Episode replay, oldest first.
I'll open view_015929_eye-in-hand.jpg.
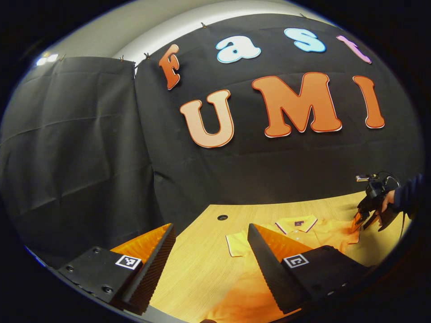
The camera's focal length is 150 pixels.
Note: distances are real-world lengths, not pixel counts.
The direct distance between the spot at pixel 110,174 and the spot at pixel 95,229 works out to 15.1 inches.
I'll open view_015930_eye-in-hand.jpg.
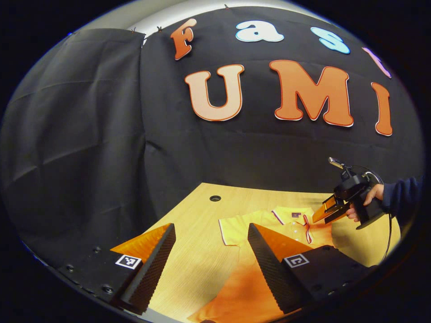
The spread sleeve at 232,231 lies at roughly 17.6 inches from the camera.
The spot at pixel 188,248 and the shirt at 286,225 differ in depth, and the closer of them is the spot at pixel 188,248.
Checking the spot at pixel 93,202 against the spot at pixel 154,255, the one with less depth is the spot at pixel 154,255.
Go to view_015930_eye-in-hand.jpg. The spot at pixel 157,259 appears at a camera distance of 3.2 inches.
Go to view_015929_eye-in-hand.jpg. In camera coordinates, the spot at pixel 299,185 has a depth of 25.2 inches.
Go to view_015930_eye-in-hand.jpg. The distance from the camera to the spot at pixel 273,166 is 26.0 inches.
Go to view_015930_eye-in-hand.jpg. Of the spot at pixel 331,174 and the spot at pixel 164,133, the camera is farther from the spot at pixel 164,133.
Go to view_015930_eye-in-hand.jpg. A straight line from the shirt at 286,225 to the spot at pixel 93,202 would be 35.4 inches long.
